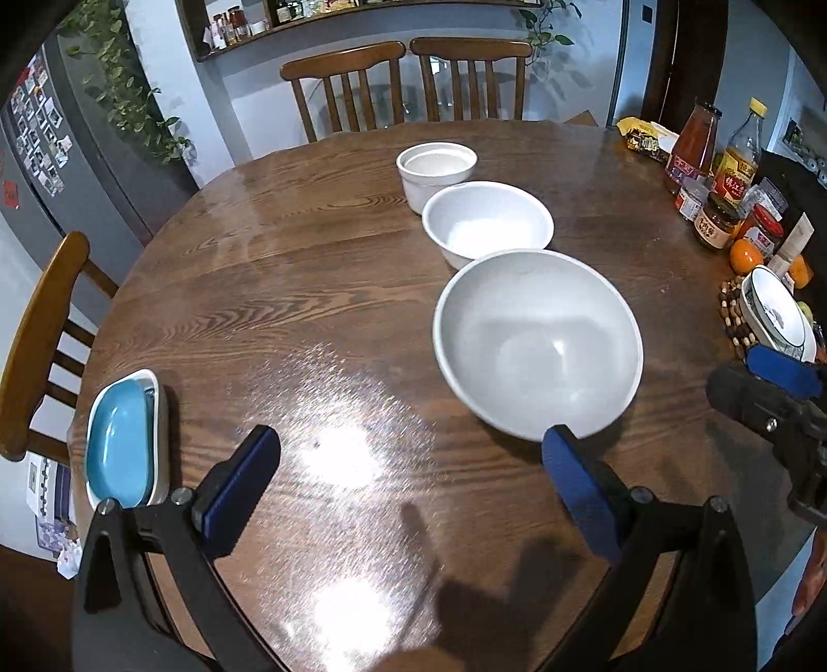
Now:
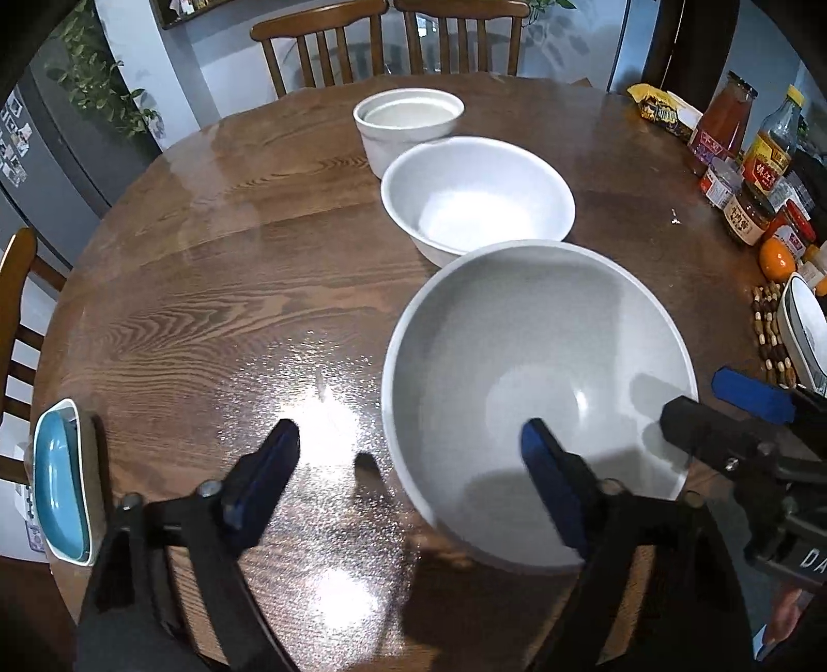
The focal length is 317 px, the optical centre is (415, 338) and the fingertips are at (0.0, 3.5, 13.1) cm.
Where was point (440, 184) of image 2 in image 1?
[462, 215]
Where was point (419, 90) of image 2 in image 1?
[443, 143]
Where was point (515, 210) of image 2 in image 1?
[513, 229]
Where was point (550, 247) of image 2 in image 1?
[534, 253]
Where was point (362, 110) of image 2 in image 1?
[402, 159]
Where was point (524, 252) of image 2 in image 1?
[516, 256]
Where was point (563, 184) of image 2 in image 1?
[545, 211]
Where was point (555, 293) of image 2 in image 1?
[539, 283]
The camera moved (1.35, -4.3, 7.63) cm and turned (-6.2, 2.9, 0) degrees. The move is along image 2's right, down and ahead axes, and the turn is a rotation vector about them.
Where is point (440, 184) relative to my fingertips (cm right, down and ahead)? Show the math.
In image 1: (462, 215)
Lens distortion: small
With the camera's turn undone = (462, 215) rotated by (6.2, -2.9, 0) degrees = (448, 175)
Disparity in y = 175 - 184 = -9 px, too small to triangulate
Depth by eye ~ 20.5 cm
Right of the camera ~ 1.8 cm
Down from the camera ~ -10.8 cm
Offset = (right, down, depth) - fingertips = (1.8, -10.8, 20.5) - (0.0, 3.5, 13.1) = (1.8, -14.3, 7.4) cm
Would closing now pinch that exact spot? no
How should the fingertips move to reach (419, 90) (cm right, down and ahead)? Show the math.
In image 1: (443, 143)
Lens distortion: too large to triangulate
Depth by eye ~ 20.7 cm
Right of the camera ~ 0.4 cm
Down from the camera ~ -20.9 cm
Offset = (right, down, depth) - fingertips = (0.4, -20.9, 20.7) - (0.0, 3.5, 13.1) = (0.4, -24.4, 7.6) cm
Would closing now pinch that exact spot? no
